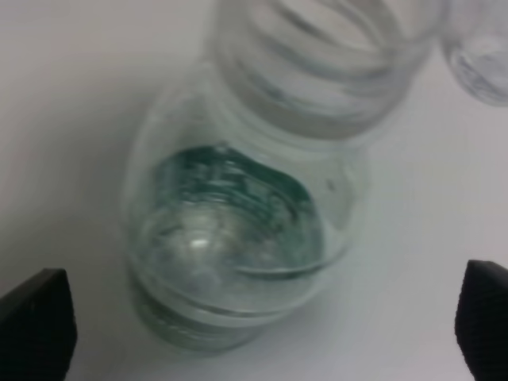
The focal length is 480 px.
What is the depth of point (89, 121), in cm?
22.5
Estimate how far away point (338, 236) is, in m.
0.23
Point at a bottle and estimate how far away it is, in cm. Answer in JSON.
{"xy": [246, 182], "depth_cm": 22.9}
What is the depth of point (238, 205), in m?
0.22
